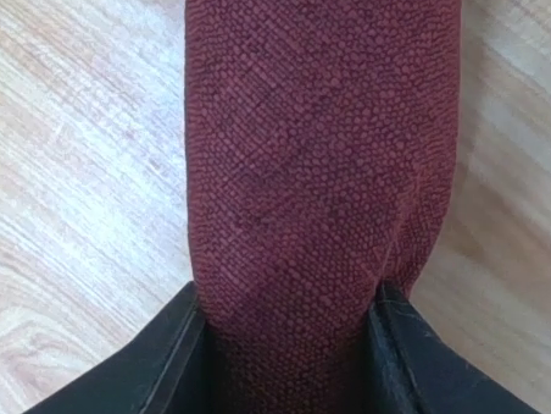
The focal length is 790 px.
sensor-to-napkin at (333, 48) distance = 12 cm
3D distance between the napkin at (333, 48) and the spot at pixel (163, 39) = 5 cm
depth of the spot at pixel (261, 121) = 12 cm
